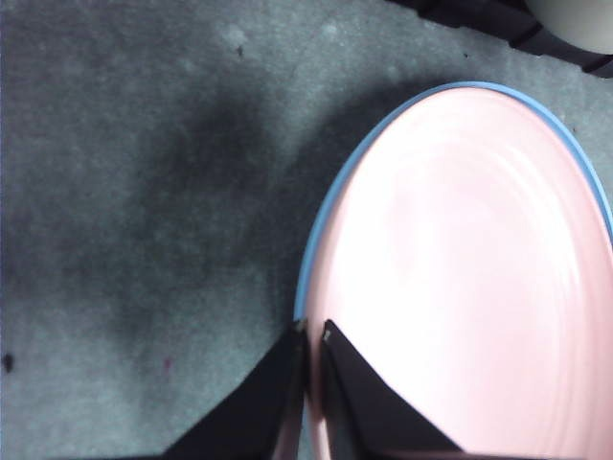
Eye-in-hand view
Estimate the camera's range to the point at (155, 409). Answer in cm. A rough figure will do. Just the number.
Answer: 14
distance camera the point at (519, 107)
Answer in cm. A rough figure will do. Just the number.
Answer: 21
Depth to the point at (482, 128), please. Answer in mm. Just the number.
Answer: 197
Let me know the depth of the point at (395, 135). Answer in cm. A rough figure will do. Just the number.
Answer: 16
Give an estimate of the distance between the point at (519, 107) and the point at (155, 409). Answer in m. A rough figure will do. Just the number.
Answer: 0.20
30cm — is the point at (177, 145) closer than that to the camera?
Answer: Yep.
